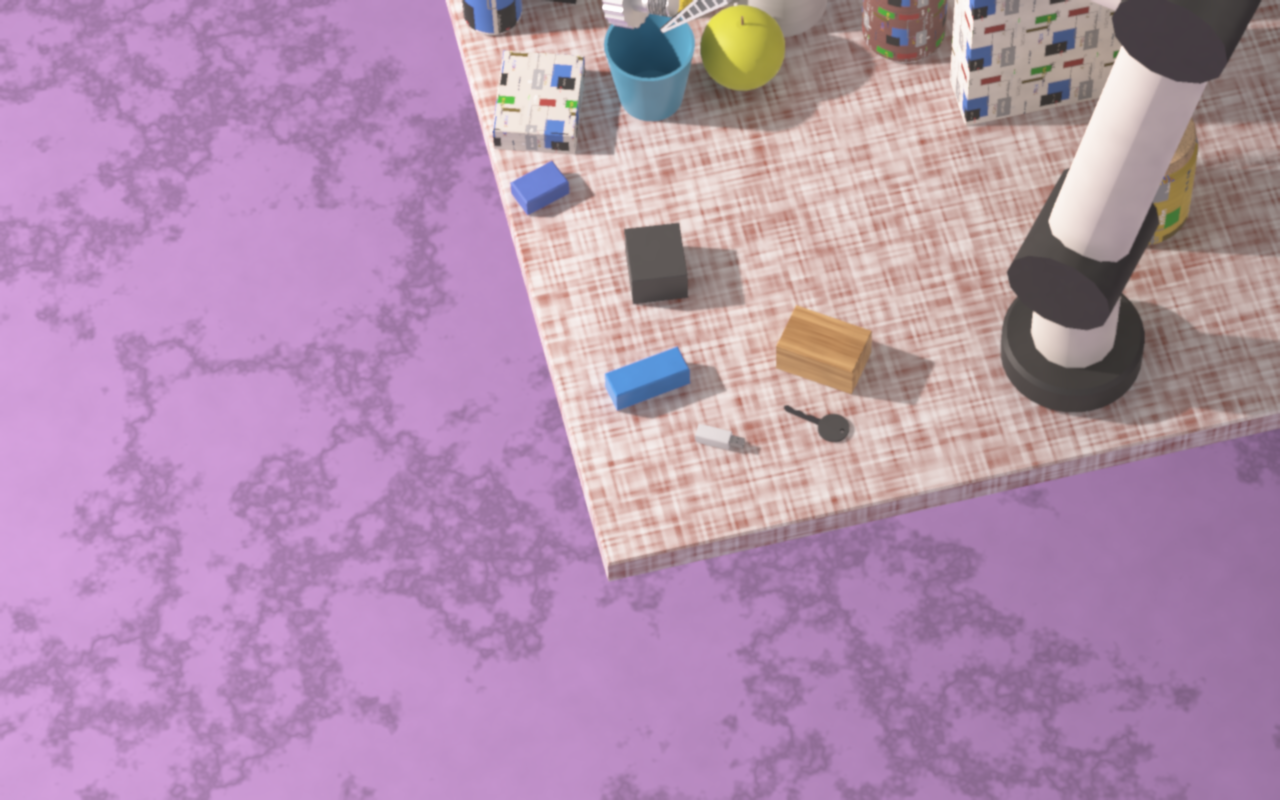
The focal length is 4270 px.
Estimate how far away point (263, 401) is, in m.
4.562
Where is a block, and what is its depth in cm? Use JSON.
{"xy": [823, 349], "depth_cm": 357.7}
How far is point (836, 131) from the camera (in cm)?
373.7
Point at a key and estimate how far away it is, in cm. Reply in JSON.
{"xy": [825, 424], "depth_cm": 357.7}
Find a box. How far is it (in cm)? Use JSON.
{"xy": [539, 102], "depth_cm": 372.6}
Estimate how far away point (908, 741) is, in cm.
433.1
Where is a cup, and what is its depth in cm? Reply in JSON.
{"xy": [650, 66], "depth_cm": 376.7}
